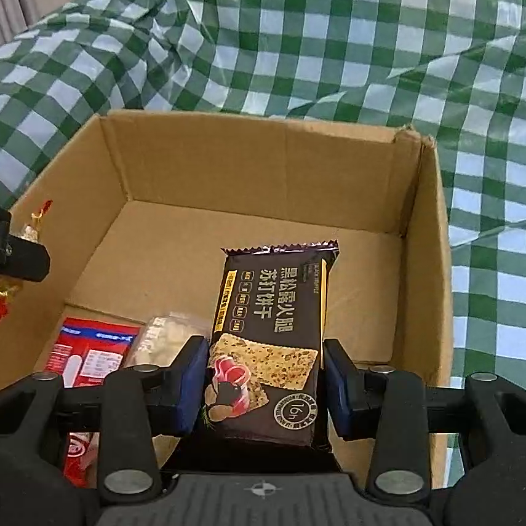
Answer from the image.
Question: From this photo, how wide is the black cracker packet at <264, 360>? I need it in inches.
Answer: 1.3in

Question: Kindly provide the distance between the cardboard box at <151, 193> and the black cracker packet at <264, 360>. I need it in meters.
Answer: 0.318m

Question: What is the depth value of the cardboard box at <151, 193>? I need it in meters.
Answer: 0.415m

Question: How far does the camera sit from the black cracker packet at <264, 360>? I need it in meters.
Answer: 0.124m

